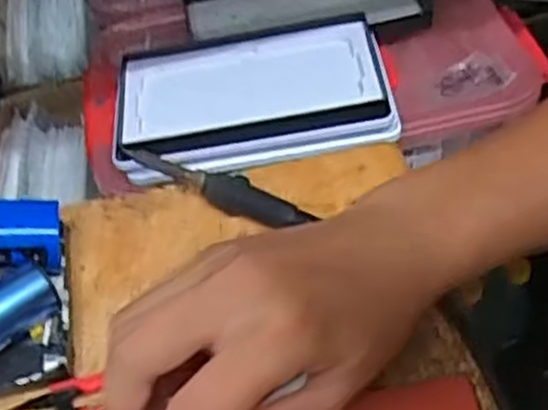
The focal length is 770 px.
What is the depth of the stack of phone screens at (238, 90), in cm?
52.5
